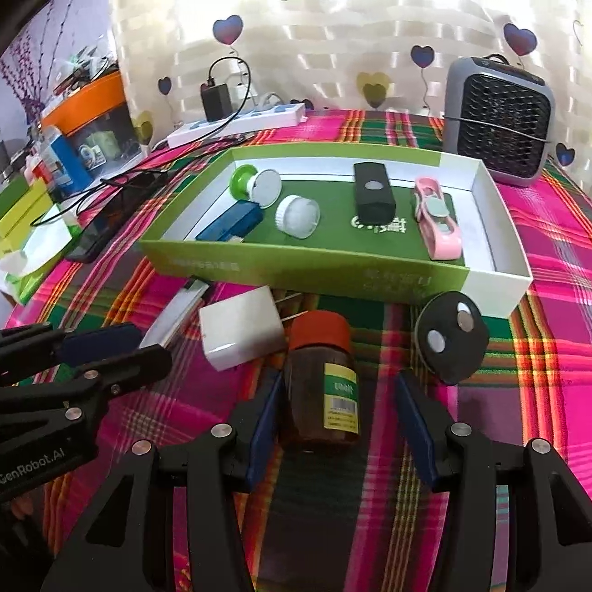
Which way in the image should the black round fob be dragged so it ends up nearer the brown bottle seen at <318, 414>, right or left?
left
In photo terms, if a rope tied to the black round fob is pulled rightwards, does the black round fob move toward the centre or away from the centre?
away from the centre
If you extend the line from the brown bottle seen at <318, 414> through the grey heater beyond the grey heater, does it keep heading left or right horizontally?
right
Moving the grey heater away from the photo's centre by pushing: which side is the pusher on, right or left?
left
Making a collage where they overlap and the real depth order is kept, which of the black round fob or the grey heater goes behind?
the grey heater
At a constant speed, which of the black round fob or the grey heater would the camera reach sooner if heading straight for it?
the black round fob
